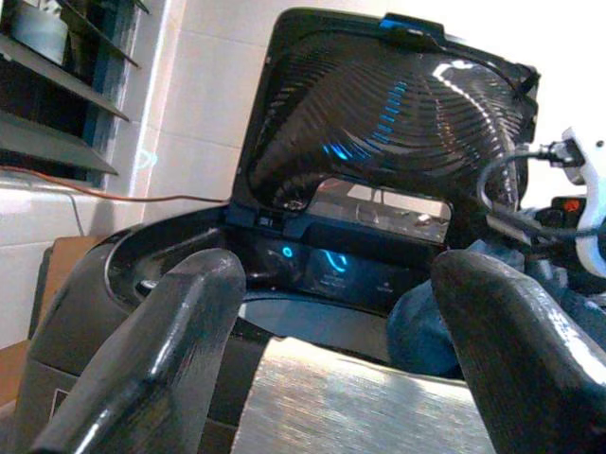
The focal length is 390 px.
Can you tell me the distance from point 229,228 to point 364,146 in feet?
0.882

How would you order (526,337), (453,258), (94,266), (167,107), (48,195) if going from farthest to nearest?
(167,107), (48,195), (94,266), (453,258), (526,337)

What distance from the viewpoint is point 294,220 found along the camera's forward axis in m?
0.683

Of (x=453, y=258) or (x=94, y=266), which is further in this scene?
(x=94, y=266)

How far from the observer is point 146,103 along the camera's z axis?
1.078 meters

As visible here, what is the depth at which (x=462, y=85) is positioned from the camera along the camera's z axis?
61.9cm

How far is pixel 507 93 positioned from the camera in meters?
0.653

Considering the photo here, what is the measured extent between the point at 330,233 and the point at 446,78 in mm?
319

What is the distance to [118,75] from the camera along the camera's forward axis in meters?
1.076

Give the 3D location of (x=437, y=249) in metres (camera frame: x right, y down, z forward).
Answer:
(0.235, 0.038, 0.686)

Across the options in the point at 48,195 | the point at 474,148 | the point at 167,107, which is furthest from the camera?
the point at 167,107

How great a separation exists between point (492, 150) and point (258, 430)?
55.7cm

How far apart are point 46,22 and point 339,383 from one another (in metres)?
1.117

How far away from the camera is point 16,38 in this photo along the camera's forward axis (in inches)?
36.16

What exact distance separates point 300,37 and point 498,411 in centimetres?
65.5

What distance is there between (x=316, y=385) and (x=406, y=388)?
0.191 feet

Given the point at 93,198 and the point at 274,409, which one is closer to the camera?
the point at 274,409

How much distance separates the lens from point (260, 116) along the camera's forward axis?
2.076 ft

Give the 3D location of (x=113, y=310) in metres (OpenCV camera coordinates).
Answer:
(-0.139, 0.059, 0.275)

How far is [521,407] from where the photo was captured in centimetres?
6.6

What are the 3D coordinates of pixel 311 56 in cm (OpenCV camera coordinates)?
(0.8, -28.0, 62.1)

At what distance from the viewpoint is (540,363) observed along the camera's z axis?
0.200 ft

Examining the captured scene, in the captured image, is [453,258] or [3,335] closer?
[453,258]
